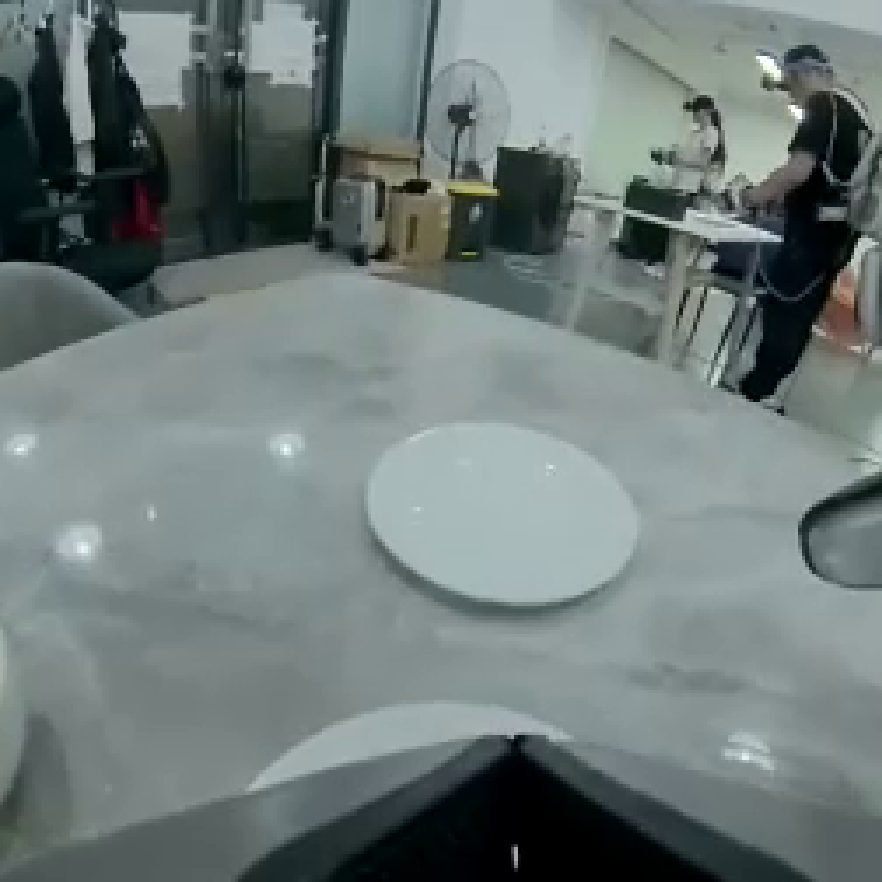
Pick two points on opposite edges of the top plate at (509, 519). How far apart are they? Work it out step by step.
Real span ≈ 15.3 cm
Edge pixels: (369, 516), (635, 516)
Span in pixels = 635 − 369 = 266 px
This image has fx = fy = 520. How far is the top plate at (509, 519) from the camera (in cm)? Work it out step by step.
Depth = focal length × real span / span in pixels = 520 × 15.3 / 266 = 29.9 cm
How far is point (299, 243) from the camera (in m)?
3.42
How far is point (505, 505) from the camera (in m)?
0.31
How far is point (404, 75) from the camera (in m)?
3.30
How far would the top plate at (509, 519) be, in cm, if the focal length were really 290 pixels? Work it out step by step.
Depth = focal length × real span / span in pixels = 290 × 15.3 / 266 = 16.7 cm
